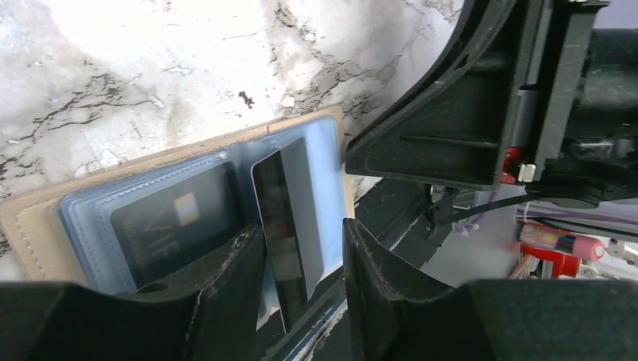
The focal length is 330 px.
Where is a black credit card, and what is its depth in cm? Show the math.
Location: (182, 221)
Edge pixels: (122, 250), (236, 201)
Span in pixels = √((236 − 122)² + (250 − 201)²) = 124 px
Real span ≈ 4.8 cm
Distance from the camera = focal length × real span ÷ span in pixels = 330 × 4.8 ÷ 124 = 12.8 cm
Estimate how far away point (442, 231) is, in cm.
35.3
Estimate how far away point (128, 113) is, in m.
0.117
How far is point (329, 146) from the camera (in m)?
0.191
